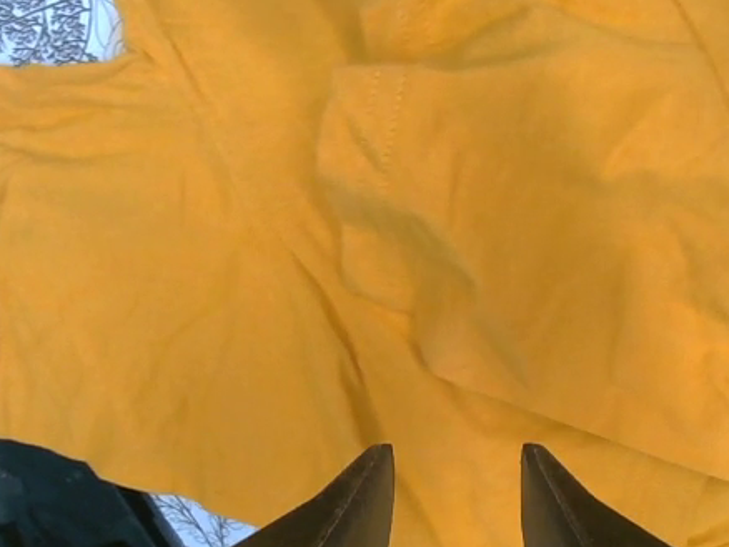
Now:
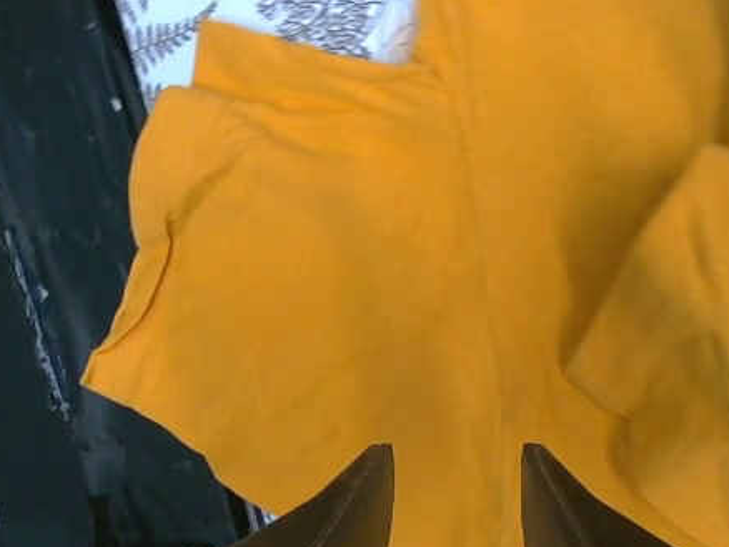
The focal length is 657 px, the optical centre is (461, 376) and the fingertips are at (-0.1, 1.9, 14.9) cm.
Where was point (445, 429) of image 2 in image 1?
[272, 370]
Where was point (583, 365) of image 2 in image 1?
[355, 278]
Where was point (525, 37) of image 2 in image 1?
[211, 4]
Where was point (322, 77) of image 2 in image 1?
[56, 89]
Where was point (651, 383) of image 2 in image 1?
[410, 275]
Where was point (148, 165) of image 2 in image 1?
out of view
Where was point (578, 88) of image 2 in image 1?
[267, 38]
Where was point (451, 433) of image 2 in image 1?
[279, 371]
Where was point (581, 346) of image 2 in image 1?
[343, 262]
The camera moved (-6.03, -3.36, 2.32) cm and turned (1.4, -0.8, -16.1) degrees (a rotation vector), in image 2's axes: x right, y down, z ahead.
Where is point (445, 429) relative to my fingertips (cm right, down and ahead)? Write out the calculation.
In image 1: (272, 370)
Lens distortion: small
With the camera's turn undone = (272, 370) rotated by (-1.4, 0.8, 16.1) degrees = (289, 335)
Parallax in x = 289 - 445 = -156 px
Pixels from centre = 289 - 461 = -172 px
Depth = (focal length · move right - pixels from centre · move ahead) / parallax = (657 · (-6.03) - (-172) · 2.32) / (-156) = (-3961.71 - (-399.04)) / (-156) = -3562.67 / (-156) = 22.8 cm
Right of the camera = (x - centre x) · depth / focal length = (445 - 461) · 22.8 / 657 = -0.6 cm
Down from the camera = (y - centre y) · depth / focal length = (429 - 376) · 22.8 / 657 = 1.8 cm
Offset = (right, down, depth) - fingertips = (-0.6, 1.8, 22.8) - (-0.1, 1.9, 14.9) = (-0.5, -0.1, 7.9) cm
Between the fingers? no
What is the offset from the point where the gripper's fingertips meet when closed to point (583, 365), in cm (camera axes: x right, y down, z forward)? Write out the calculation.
In image 1: (355, 278)
Lens distortion: small
With the camera's turn undone = (355, 278) rotated by (-1.4, 0.8, 16.1) degrees = (394, 270)
Parallax in x = 394 - 583 = -189 px
Pixels from centre = 394 - 461 = -67 px
Depth = (focal length · move right - pixels from centre · move ahead) / parallax = (657 · (-6.03) - (-67) · 2.32) / (-189) = (-3961.71 - (-155.44)) / (-189) = -3806.27 / (-189) = 20.1 cm
Right of the camera = (x - centre x) · depth / focal length = (583 - 461) · 20.1 / 657 = 3.7 cm
Down from the camera = (y - centre y) · depth / focal length = (365 - 376) · 20.1 / 657 = -0.3 cm
Offset = (right, down, depth) - fingertips = (3.7, -0.3, 20.1) - (-0.1, 1.9, 14.9) = (3.8, -2.2, 5.2) cm
Between the fingers? no
